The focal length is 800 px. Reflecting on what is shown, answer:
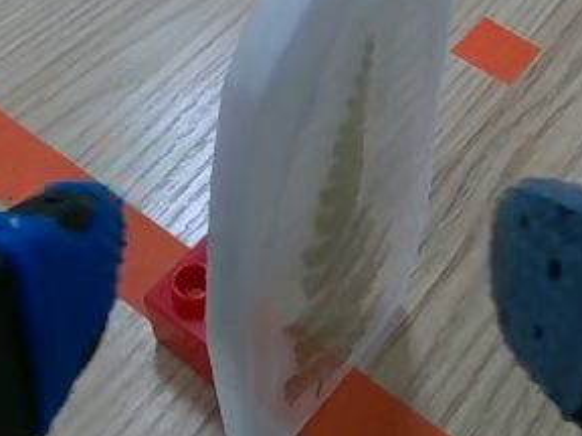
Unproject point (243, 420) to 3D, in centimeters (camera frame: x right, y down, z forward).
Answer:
(-0.8, 3.3, 12.9)

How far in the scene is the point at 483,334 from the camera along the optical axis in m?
0.181

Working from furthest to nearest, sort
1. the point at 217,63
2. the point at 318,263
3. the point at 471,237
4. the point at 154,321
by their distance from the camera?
the point at 217,63, the point at 471,237, the point at 154,321, the point at 318,263

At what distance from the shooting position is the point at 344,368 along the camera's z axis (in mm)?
170

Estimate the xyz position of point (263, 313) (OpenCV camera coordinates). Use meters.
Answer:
(-0.004, 0.013, 0.113)

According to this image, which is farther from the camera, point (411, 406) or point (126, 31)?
point (126, 31)

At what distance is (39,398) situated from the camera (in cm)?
10.6

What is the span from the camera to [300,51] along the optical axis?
0.288 ft

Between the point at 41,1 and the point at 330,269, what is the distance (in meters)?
0.151

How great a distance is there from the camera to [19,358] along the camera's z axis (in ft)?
0.325

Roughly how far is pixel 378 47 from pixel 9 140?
0.429 feet

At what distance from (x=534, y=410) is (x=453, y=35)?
0.366ft

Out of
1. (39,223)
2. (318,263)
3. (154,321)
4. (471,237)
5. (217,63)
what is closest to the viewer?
(39,223)

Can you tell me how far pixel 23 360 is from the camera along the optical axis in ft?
0.327

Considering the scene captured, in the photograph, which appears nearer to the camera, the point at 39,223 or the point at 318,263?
the point at 39,223

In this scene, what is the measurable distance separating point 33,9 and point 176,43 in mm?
46

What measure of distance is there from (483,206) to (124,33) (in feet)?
0.368

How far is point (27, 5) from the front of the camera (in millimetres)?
232

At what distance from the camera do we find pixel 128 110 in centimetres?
21.1

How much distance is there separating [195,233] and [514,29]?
0.377ft

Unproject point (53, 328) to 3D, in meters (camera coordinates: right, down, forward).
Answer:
(-0.031, 0.014, 0.104)

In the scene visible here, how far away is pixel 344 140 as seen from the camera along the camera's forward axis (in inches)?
4.29

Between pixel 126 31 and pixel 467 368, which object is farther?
pixel 126 31
